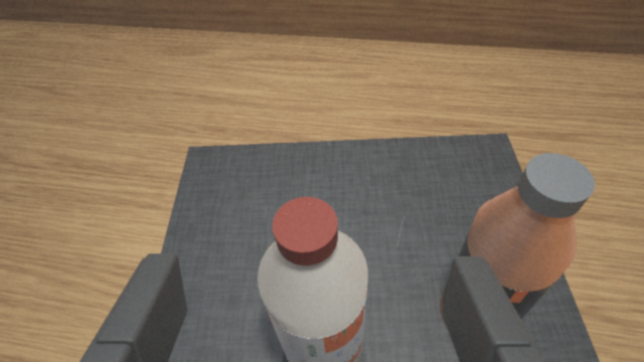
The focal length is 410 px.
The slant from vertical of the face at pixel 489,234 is 23°.
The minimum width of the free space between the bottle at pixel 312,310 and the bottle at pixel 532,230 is 64 millimetres.
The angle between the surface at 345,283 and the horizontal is 62°.
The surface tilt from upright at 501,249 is 23°.
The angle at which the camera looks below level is 51°.
